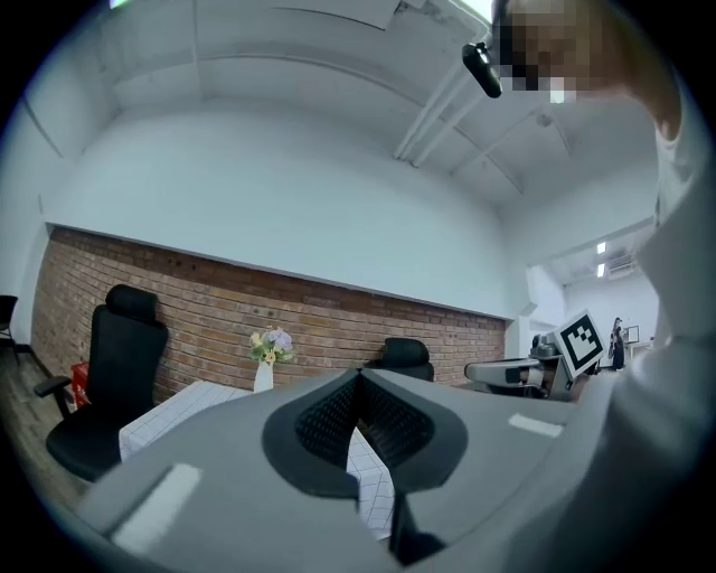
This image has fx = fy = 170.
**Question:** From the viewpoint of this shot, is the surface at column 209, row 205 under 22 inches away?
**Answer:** No.

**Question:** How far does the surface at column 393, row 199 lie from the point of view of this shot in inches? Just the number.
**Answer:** 48.2

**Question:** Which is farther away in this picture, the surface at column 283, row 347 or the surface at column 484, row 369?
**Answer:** surface at column 283, row 347

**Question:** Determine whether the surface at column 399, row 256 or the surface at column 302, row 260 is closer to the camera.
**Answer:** surface at column 302, row 260

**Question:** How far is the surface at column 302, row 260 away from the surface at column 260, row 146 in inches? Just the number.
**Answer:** 38.1

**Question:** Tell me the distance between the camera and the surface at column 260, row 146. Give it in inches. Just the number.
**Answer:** 35.7

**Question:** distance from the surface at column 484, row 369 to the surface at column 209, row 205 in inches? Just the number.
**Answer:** 50.7

